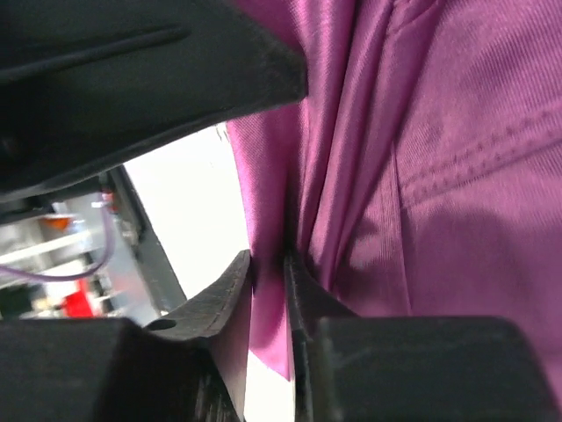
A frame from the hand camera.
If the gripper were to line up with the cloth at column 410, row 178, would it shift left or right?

Right

